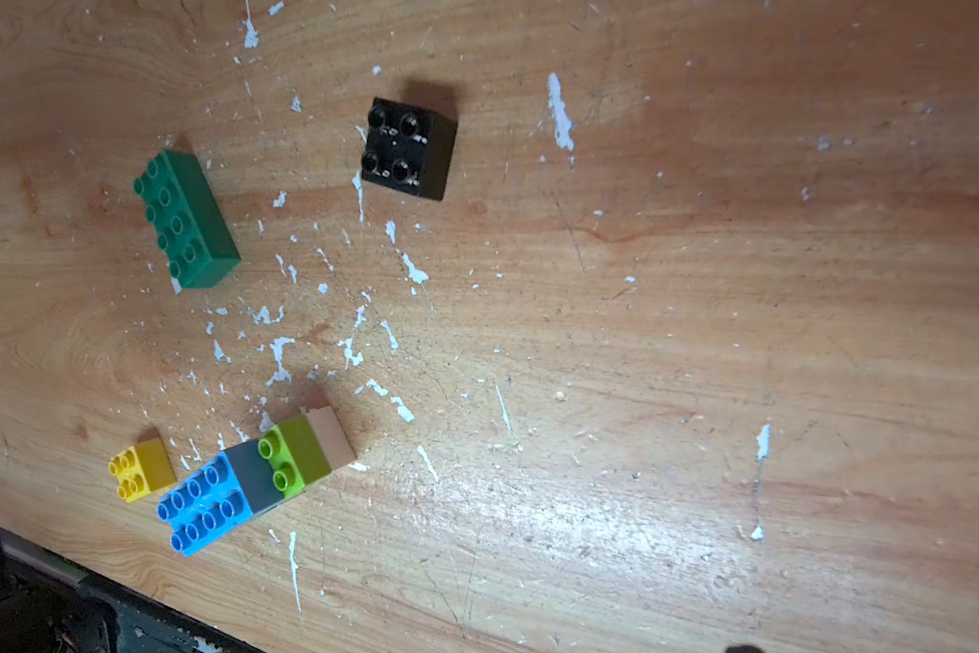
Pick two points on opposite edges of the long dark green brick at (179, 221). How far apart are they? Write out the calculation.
Actual size ≈ 3.6 cm
Edge pixels: (157, 231), (217, 206)
Size in pixels = √((217 - 157)² + (231 - 206)²) = 65 px
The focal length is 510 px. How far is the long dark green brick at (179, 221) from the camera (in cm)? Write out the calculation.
Distance from the camera = focal length × actual size / size in pixels = 510 × 3.6 / 65 = 28.2 cm
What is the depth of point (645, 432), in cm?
20.8
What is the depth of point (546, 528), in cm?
23.5
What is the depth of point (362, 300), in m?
0.260
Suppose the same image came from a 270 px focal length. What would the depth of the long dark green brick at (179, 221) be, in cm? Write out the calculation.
Distance from the camera = focal length × actual size / size in pixels = 270 × 3.6 / 65 = 15.0 cm
